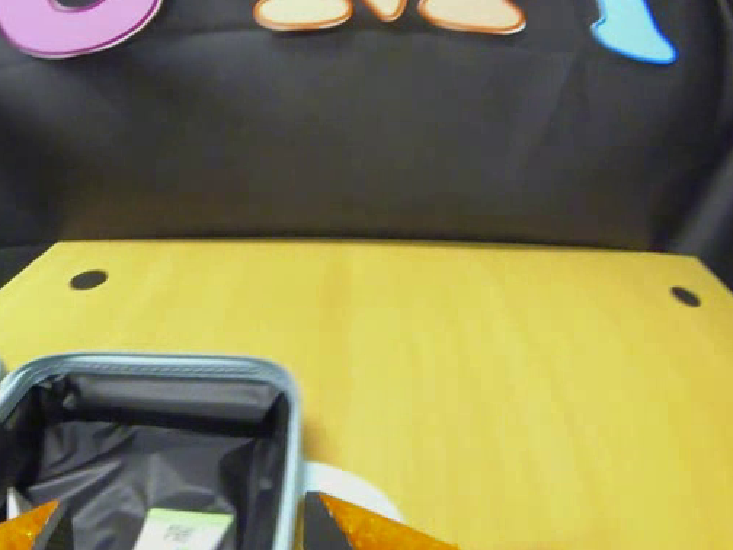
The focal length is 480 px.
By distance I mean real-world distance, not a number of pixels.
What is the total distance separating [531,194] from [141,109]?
1.905ft

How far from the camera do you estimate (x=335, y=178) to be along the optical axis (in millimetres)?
632

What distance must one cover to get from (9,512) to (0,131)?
58.2 centimetres

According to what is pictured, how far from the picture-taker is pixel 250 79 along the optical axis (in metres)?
0.534

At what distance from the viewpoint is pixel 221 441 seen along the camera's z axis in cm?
33.1

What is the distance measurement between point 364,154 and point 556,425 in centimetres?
44.2

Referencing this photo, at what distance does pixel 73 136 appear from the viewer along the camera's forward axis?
20.33 inches

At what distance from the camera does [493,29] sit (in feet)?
1.853

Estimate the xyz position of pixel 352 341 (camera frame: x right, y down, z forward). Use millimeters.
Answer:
(-13, 76, 476)

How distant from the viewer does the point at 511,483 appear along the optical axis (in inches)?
12.96

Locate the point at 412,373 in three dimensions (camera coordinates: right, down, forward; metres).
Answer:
(0.048, 0.103, 0.439)

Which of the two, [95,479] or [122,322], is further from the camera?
[122,322]

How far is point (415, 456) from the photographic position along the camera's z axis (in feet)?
1.139

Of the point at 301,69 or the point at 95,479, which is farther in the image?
the point at 301,69

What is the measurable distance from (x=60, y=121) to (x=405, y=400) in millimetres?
580

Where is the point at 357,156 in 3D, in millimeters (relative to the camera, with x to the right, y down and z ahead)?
(-4, -181, 622)

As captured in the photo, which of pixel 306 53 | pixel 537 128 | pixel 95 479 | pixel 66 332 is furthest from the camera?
pixel 537 128

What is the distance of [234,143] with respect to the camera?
575 millimetres

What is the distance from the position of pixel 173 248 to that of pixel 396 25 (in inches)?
18.95

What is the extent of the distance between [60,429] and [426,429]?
0.318 metres

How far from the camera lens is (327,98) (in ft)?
1.861

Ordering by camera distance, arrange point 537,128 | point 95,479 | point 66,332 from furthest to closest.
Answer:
point 537,128
point 66,332
point 95,479

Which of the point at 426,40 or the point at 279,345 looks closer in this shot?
the point at 279,345
